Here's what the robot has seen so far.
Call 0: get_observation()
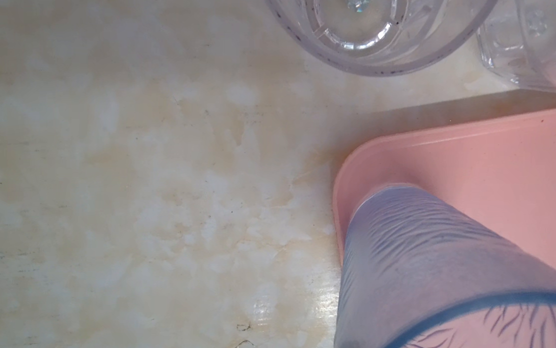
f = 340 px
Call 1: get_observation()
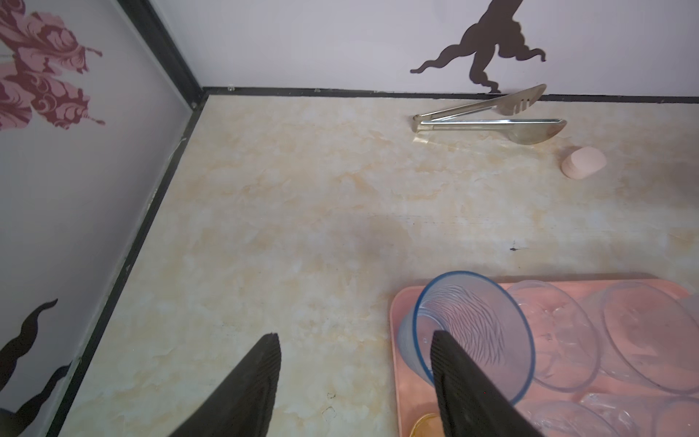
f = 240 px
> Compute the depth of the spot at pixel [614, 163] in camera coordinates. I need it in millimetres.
Depth: 409 millimeters.
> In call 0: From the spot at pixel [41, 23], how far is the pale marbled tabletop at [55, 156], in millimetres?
The distance is about 68 millimeters.
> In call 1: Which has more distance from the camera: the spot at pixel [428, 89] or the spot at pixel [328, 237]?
I think the spot at pixel [428, 89].
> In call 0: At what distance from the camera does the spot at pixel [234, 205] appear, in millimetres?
214 millimeters, roughly.
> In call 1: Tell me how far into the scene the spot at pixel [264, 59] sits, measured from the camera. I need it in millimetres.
The camera is 481 millimeters from the spot at pixel [264, 59].
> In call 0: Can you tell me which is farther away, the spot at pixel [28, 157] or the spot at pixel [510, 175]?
Farther: the spot at pixel [28, 157]
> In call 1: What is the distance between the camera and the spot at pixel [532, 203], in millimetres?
It's 377 millimeters away.
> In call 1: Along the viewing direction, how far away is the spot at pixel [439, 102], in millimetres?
Roughly 482 millimeters.
